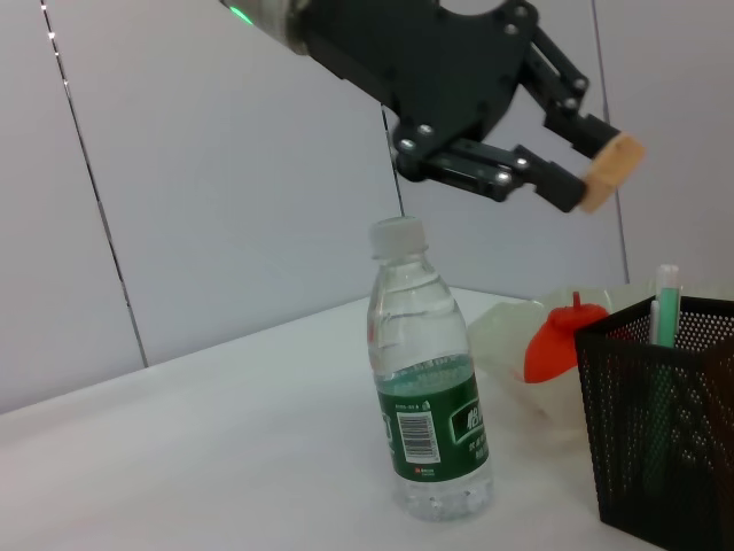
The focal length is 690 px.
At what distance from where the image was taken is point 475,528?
1.306 feet

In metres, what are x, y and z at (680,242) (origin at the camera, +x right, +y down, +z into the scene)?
(0.273, -0.031, 0.626)

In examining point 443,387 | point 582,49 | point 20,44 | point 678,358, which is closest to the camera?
point 678,358

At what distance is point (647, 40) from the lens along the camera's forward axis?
1.970 feet

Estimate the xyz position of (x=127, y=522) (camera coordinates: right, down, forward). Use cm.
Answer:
(-17.2, 17.1, 48.8)

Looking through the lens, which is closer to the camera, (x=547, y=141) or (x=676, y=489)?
(x=676, y=489)

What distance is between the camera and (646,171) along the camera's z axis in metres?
0.64

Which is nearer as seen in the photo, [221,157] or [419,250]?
[419,250]

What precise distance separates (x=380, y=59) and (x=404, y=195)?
0.71 meters

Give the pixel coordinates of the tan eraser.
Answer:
(608, 168)

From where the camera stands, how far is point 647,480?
346mm

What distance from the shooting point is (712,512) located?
0.32 meters

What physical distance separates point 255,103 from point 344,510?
611 millimetres

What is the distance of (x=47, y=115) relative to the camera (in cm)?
80.4

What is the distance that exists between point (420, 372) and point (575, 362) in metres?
0.16

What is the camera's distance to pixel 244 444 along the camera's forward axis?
57.8 centimetres

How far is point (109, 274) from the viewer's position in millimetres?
857

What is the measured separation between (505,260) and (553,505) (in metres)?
0.48
